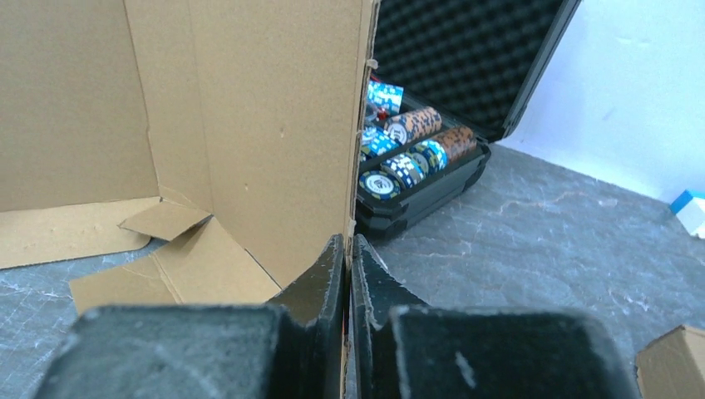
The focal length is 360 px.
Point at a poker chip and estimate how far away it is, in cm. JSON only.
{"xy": [377, 183], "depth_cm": 34.7}
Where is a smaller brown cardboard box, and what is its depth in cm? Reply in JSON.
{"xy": [672, 357], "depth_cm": 26.5}
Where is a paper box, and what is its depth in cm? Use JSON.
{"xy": [182, 101], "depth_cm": 27.4}
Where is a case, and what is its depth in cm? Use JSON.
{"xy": [463, 51], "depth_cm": 43.5}
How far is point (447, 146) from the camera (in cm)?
38.8
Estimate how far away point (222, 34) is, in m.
0.212
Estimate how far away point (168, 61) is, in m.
0.261
